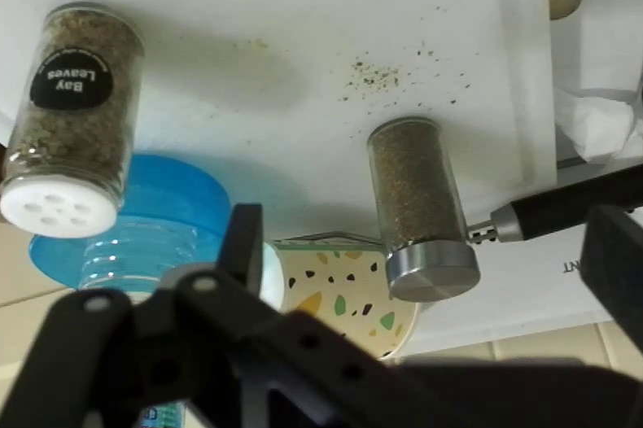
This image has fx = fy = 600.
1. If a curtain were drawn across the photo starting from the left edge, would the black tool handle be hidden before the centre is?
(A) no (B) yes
A
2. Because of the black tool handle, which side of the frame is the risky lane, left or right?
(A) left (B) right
B
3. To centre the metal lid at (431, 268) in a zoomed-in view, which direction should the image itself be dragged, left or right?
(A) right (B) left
B
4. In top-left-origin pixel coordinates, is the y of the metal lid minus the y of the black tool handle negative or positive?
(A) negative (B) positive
B
